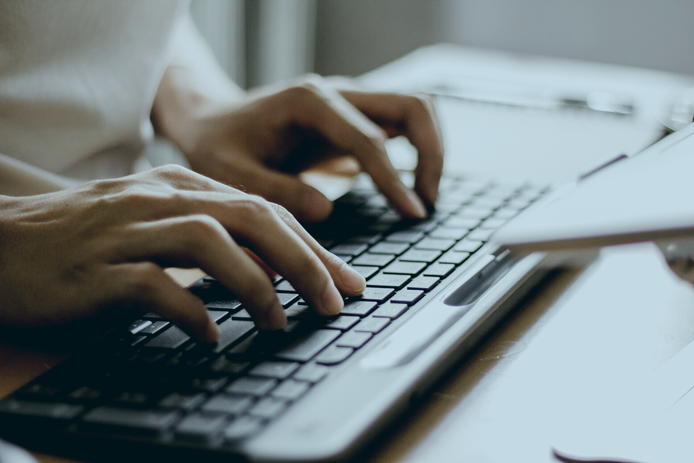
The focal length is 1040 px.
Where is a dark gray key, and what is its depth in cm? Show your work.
Location: (132, 419)
Edge pixels: (82, 416), (175, 421)
Span in pixels = sqrt((175 - 82)**2 + (421 - 416)**2) = 93 px
True span ~ 3.3 cm
Distance = focal length * true span / span in pixels = 1040 * 3.3 / 93 = 36.9 cm
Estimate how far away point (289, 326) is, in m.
0.436
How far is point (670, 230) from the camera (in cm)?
36.9
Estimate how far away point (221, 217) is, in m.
0.442
